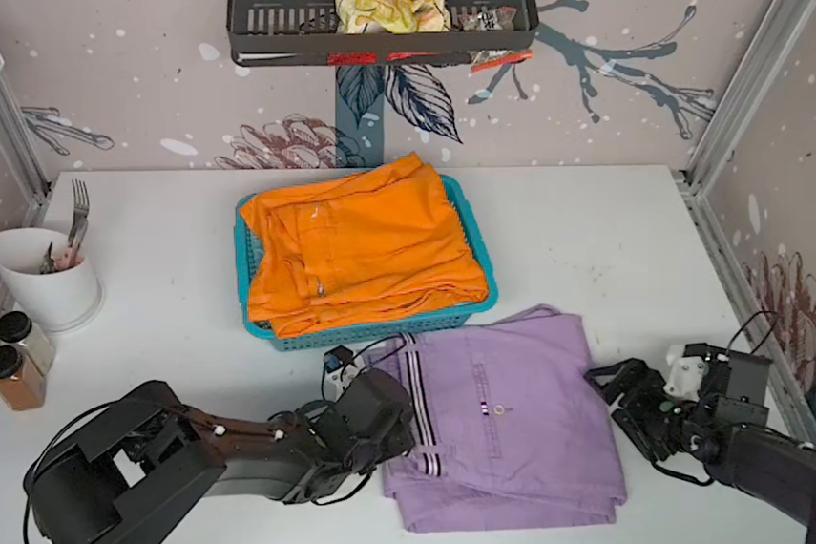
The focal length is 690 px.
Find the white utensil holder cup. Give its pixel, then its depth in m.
(68, 299), 0.990 m
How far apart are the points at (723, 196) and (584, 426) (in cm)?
58.6
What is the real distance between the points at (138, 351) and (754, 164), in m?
1.054
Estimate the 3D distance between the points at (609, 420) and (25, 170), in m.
1.023
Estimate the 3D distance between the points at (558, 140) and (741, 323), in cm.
41.5
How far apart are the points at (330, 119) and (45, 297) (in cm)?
54.1
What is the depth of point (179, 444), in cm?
52.8
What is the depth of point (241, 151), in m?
1.241
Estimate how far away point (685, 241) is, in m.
1.159
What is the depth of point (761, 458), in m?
0.618
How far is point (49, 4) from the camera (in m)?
1.023
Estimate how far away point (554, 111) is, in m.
1.204
